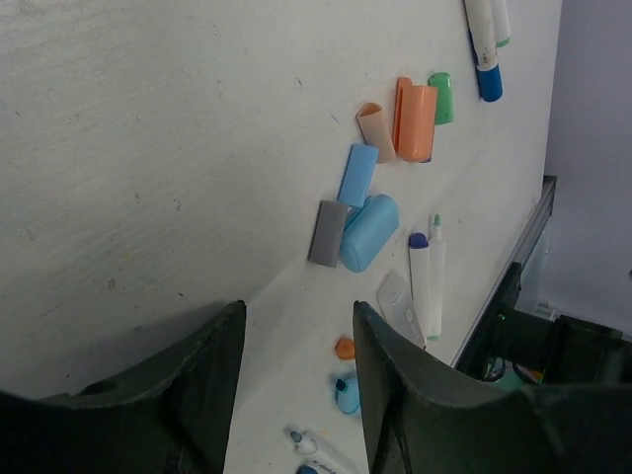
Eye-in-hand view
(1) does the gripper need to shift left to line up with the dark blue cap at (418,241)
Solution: no
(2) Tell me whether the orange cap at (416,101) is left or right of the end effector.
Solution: right
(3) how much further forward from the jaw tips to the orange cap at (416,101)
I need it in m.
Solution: 0.108 metres
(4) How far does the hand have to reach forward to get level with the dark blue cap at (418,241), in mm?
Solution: 91 millimetres
